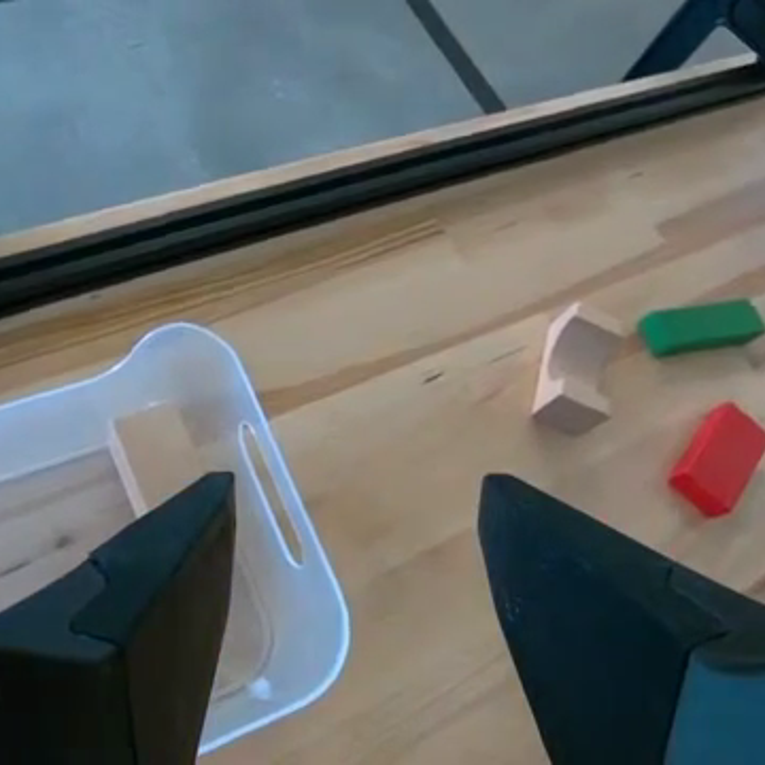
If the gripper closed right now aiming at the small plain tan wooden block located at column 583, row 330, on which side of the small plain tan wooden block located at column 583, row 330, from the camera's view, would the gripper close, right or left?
Left
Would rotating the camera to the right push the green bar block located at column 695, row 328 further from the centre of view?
No
